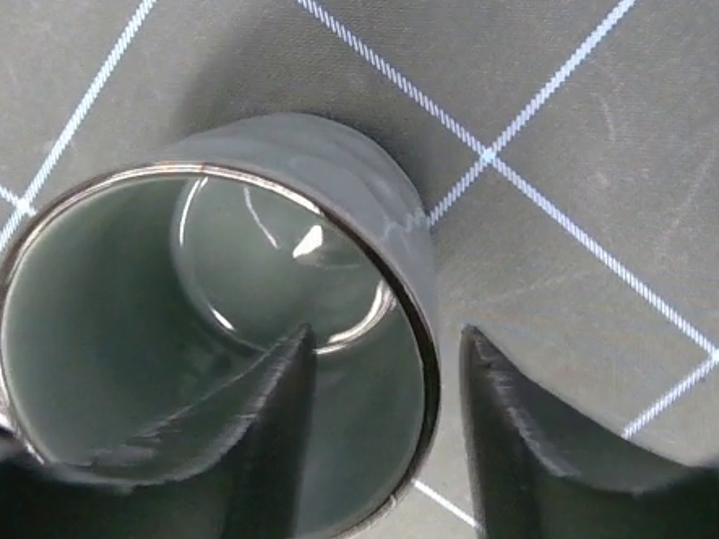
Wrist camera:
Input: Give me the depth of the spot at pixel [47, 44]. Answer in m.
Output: 0.192 m
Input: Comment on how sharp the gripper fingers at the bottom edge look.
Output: The gripper fingers look blurry and out of focus.
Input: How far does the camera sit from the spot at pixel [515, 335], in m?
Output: 0.210 m
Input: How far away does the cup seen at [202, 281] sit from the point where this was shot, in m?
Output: 0.212 m
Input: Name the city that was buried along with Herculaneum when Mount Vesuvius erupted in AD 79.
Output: Pompeii was buried along with Herculaneum in that eruption.
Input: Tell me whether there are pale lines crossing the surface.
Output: Yes, there are.
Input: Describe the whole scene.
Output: A shiny grey, cup-like container sits on a dark grey surface marked with pale crossing lines. Two dark gripper fingers reach in from the bottom, one overlapping the container's opening and the other to the right of it.
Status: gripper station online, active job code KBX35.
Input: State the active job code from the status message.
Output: The active job code is KBX35.
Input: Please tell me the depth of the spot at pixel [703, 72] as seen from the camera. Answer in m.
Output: 0.174 m
